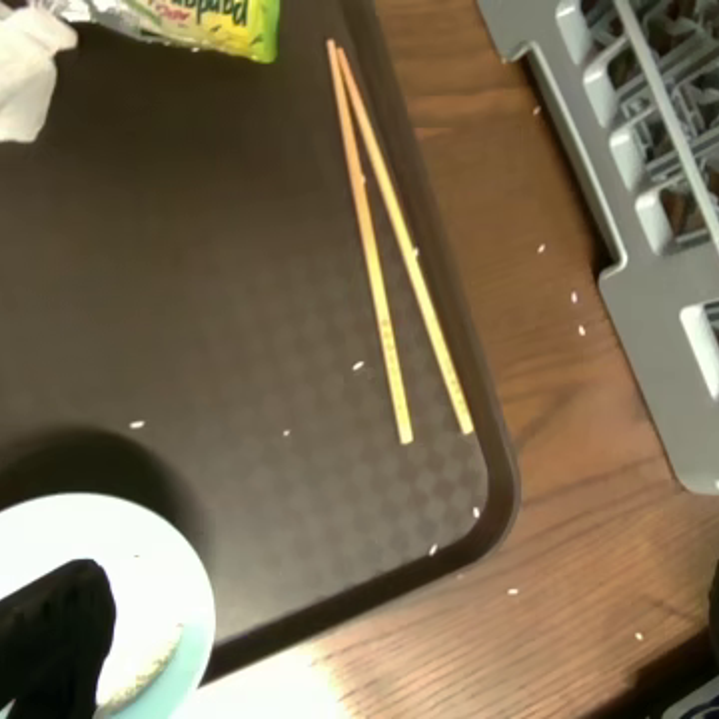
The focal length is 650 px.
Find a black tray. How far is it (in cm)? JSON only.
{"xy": [130, 250], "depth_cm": 33.8}
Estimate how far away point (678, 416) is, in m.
0.419
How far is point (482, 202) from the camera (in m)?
0.413
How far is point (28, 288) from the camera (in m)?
0.321
